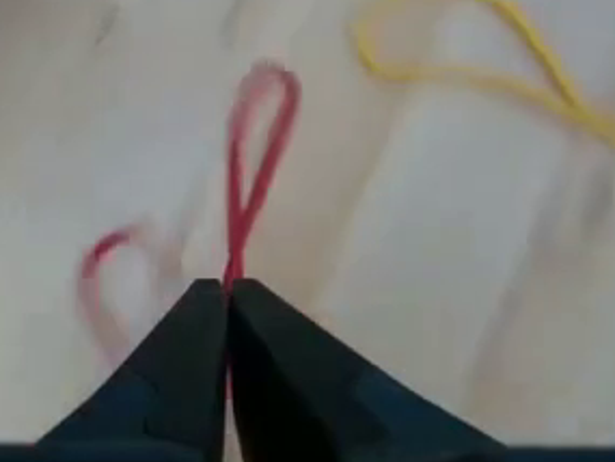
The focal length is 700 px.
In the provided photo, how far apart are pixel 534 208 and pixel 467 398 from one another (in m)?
0.052

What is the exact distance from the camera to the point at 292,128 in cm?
19.4

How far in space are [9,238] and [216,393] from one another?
13.8cm

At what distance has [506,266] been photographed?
195 millimetres

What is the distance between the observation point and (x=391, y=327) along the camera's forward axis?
0.629ft

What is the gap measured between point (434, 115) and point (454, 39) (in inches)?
0.86

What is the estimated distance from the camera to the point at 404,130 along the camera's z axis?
0.196 meters

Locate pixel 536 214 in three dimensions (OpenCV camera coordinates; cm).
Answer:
(5.8, -0.5, 19.6)

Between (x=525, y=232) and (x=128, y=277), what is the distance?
10.5 centimetres

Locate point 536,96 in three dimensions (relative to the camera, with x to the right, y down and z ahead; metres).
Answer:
(0.059, -0.036, 0.199)

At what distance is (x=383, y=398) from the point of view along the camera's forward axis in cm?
7.2

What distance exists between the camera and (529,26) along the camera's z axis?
0.200 metres

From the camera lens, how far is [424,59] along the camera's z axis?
19.7cm

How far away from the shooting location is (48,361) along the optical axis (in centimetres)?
18.4

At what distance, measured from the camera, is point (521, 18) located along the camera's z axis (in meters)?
0.200

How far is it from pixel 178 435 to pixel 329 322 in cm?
13.0

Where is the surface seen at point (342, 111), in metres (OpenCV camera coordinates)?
(0.009, -0.033, 0.195)

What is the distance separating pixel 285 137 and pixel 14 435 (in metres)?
0.110
